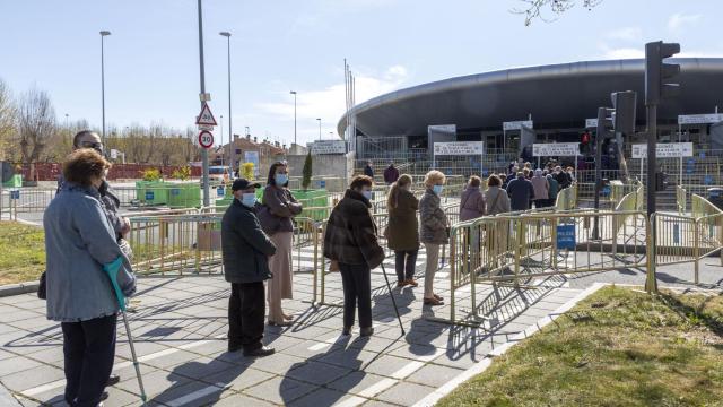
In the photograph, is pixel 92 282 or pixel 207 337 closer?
pixel 92 282

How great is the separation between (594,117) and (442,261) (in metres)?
38.0

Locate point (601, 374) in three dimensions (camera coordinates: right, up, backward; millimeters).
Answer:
(1870, -1333, -4836)

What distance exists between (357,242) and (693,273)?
23.0 feet

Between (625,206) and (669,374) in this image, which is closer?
(669,374)

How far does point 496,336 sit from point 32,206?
23635 millimetres

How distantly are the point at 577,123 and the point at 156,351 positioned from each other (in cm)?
4520

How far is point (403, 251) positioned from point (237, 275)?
363 cm

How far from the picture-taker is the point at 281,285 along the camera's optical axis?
7.05m

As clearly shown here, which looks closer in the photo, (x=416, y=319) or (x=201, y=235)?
(x=416, y=319)

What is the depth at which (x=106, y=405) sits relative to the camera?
4.69 m

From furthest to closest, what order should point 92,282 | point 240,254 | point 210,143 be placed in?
point 210,143
point 240,254
point 92,282

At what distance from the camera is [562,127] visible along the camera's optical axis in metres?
47.6

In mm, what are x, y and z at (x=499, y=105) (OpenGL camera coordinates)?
(9982, 7049, -44781)

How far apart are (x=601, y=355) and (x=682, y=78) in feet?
127

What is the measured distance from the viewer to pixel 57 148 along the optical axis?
234 feet

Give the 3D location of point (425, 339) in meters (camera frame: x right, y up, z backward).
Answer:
(0.65, -1.40, -6.37)

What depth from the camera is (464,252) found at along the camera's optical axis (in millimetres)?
7469

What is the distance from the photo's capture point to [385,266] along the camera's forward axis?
10.9 metres

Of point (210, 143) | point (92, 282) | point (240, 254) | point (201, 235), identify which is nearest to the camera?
point (92, 282)

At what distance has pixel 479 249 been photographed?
7.74 metres

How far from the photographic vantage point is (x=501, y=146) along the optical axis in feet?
169

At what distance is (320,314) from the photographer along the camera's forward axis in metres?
7.49
